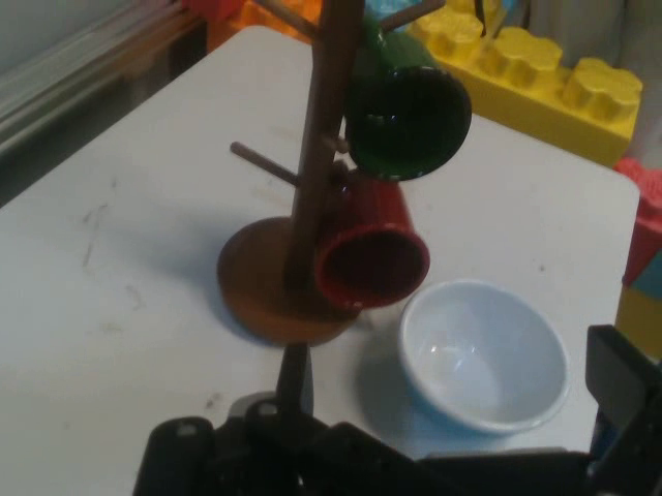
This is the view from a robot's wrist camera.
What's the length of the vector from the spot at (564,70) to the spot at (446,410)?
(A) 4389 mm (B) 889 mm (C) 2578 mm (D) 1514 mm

(B)

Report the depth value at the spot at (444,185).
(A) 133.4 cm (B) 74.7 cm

(B)

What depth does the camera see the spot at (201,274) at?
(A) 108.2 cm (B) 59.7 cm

(B)

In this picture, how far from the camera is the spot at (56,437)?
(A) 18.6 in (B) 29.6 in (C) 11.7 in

(A)

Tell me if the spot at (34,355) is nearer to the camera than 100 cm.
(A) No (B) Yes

(B)

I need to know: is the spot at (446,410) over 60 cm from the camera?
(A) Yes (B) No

(B)

